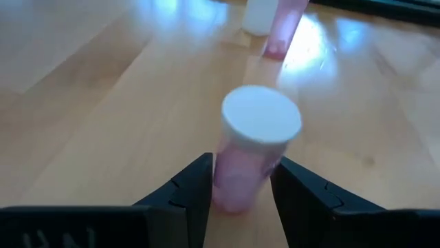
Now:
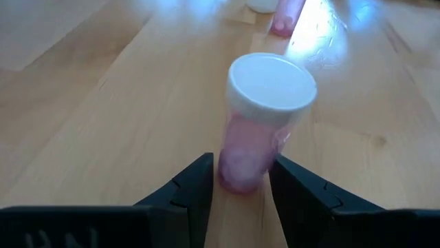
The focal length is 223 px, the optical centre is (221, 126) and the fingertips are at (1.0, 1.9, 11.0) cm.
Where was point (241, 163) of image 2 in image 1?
[235, 185]
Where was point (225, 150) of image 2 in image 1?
[219, 171]
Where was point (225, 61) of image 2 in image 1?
[222, 83]
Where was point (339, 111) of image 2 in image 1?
[329, 132]
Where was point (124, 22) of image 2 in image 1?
[126, 44]
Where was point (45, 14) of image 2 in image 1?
[47, 38]
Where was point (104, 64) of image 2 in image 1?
[106, 84]
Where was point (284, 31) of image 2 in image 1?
[278, 54]
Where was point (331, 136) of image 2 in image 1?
[321, 156]
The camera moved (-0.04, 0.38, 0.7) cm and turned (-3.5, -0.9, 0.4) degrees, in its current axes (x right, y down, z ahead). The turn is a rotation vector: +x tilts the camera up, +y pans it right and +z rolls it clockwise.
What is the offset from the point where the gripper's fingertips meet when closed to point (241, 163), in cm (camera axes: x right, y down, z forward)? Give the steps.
In image 1: (235, 185)
Lens distortion: small
Without the rotation = (235, 185) rotated by (3.5, 0.9, -0.4) degrees = (239, 171)
Parallax in y = 171 − 163 = 8 px, too small to triangulate
Depth by eye ≈ 9.0 cm
Right of the camera = (x − centre x) × depth ÷ focal length = (241 − 221) × 9.0 ÷ 223 = 0.8 cm
Down from the camera = (y − centre y) × depth ÷ focal length = (163 − 126) × 9.0 ÷ 223 = 1.5 cm
Offset = (right, down, depth) − fingertips = (0.8, 1.5, 9.0) − (1.0, 1.9, 11.0) = (-0.2, -0.4, -2.0) cm
Is that point where the fingertips would close? maybe
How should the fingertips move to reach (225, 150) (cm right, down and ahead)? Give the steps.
In image 1: (219, 171)
Lens distortion: small
Without the rotation = (219, 171) rotated by (3.5, 0.9, -0.4) degrees = (223, 157)
Parallax in y = 157 − 150 = 7 px, too small to triangulate
Depth by eye ≈ 9.3 cm
Right of the camera = (x − centre x) × depth ÷ focal length = (225 − 221) × 9.3 ÷ 223 = 0.2 cm
Down from the camera = (y − centre y) × depth ÷ focal length = (150 − 126) × 9.3 ÷ 223 = 1.0 cm
Offset = (right, down, depth) − fingertips = (0.2, 1.0, 9.3) − (1.0, 1.9, 11.0) = (-0.8, -0.9, -1.7) cm
Is that point where the fingertips would close? maybe
